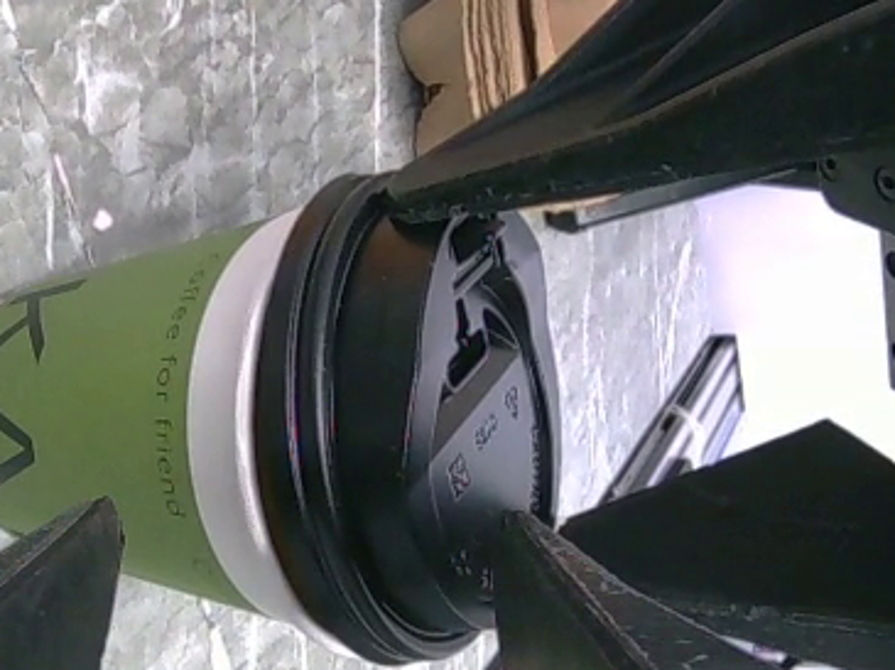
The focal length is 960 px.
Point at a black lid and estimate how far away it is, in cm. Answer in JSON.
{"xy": [405, 369], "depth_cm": 14.7}
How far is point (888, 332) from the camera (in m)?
0.188
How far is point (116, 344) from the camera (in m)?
0.178
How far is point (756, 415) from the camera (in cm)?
86.3
